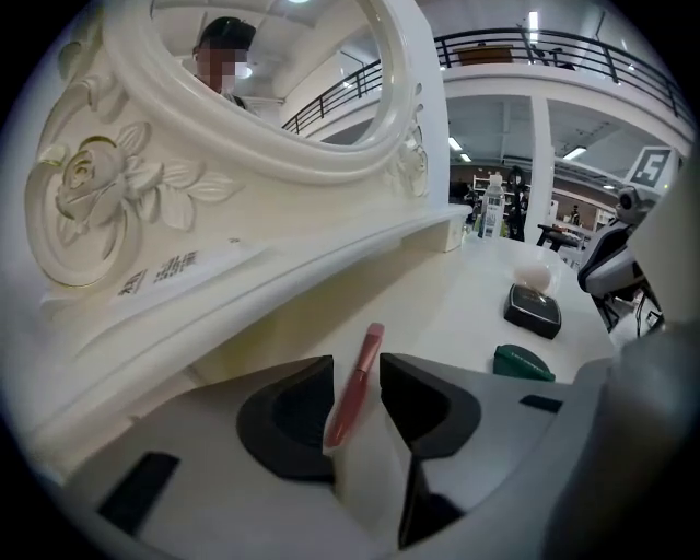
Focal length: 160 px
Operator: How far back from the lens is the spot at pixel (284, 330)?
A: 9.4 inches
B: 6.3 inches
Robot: B
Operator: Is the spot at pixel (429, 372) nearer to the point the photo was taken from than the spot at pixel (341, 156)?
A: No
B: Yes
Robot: B
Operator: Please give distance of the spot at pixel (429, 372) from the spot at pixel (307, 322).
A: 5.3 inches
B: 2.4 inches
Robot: A
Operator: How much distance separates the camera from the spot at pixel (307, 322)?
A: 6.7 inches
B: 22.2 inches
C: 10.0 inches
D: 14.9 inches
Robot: A
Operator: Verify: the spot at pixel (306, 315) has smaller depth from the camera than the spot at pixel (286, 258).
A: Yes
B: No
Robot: B
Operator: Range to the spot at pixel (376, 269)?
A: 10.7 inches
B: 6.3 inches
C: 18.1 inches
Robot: A
